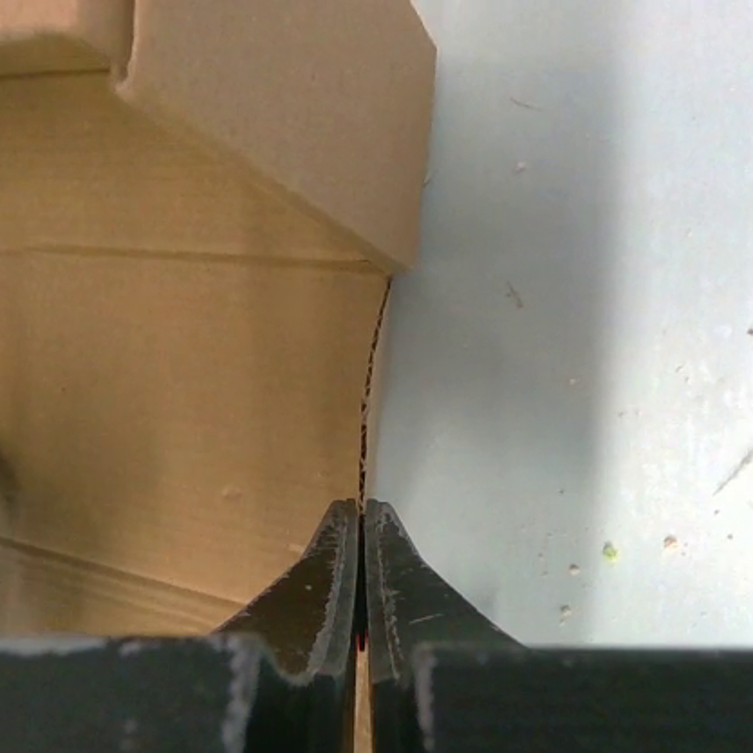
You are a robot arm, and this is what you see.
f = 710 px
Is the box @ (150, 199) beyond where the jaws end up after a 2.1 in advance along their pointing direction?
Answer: Yes
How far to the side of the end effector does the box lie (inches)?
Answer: 2.4 left
